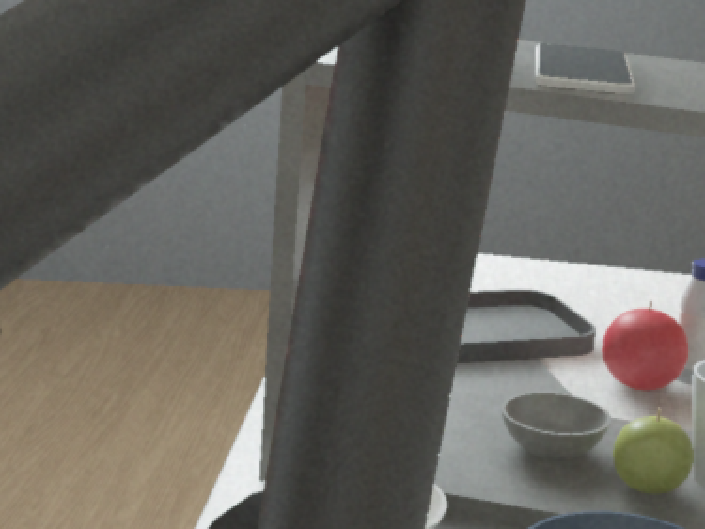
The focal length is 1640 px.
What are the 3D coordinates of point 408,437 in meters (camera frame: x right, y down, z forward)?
(0.026, 0.078, 0.743)

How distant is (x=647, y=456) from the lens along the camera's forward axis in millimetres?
1237

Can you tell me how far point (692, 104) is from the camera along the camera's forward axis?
113.7cm

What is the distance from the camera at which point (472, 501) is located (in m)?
1.241

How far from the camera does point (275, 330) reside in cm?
124.8

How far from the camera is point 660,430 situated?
49.05 inches

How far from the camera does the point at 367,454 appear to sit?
739 mm

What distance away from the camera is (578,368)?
1574mm

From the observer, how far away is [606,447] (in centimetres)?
134.9

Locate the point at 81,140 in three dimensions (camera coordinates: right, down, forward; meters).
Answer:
(-0.092, -0.042, 0.564)

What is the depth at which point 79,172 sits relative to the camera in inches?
22.26
